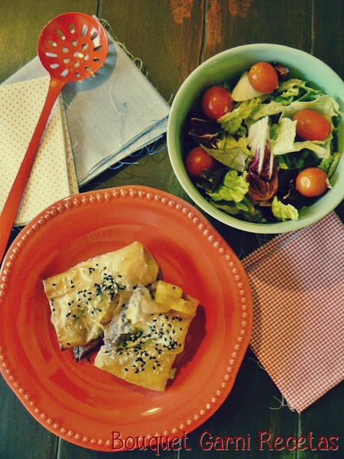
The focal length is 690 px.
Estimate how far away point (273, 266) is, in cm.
69.3
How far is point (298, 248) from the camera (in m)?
0.69
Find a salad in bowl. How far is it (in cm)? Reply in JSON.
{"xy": [262, 144], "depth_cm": 62.1}
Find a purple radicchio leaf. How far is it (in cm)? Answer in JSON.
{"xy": [262, 164], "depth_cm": 62.3}
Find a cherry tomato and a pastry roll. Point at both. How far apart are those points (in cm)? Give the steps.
Cherry tomato: pixel (311, 125), depth ≈ 61.9 cm
Pastry roll: pixel (96, 291), depth ≈ 66.8 cm
Difference across the image ≈ 25.2 cm
Depth difference = 66.8 - 61.9 = 4.9 cm
Straight-line distance = √(difference across the image² + depth difference²) = √(25.2² + 4.9²) = 25.7 cm
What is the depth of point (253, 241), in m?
0.70
